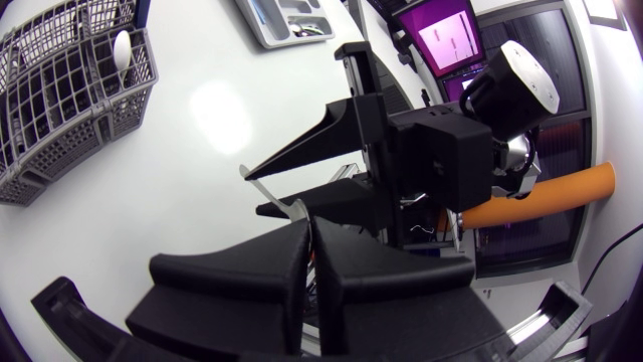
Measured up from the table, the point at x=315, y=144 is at 218 millimeters.
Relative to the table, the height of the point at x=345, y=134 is 232 millimeters.
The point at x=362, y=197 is 226 millimeters above the table.
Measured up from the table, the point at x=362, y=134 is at 239 millimeters.
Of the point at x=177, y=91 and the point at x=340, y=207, the point at x=340, y=207 is higher.
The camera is 304 millimeters above the table.
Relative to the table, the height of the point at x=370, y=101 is 247 millimeters.
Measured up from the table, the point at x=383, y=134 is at 246 millimeters.
